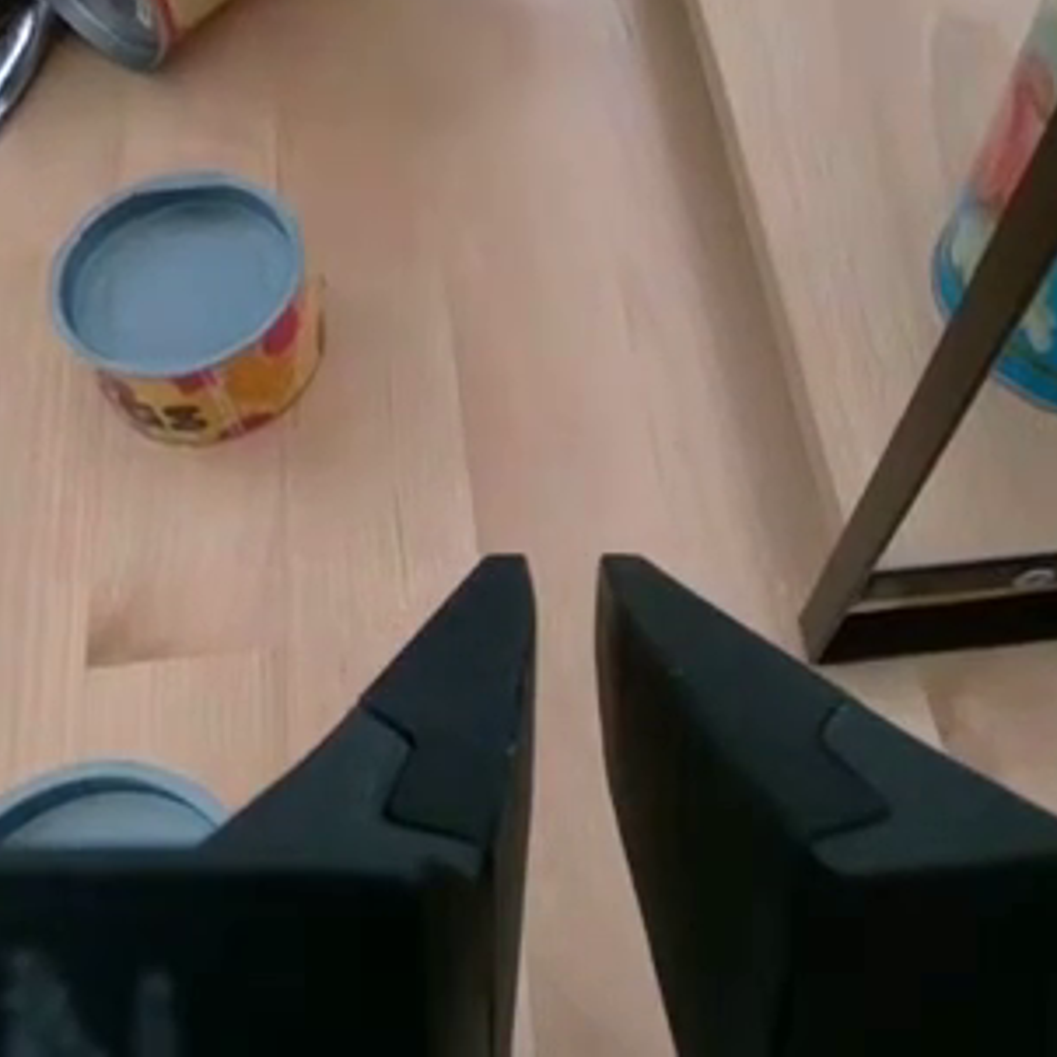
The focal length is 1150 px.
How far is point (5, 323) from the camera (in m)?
0.32
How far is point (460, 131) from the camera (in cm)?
34.7
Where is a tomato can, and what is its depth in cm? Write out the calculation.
Position in the image: (180, 267)
Opposite edges: (154, 183), (217, 437)
Span in the image = sqrt((217 - 154)^2 + (437 - 183)^2) = 262 px
Real span: about 7.0 cm
Distance from the camera = focal length * real span / span in the image = 1150 * 7.0 / 262 = 30.7 cm
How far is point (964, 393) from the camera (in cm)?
15.2
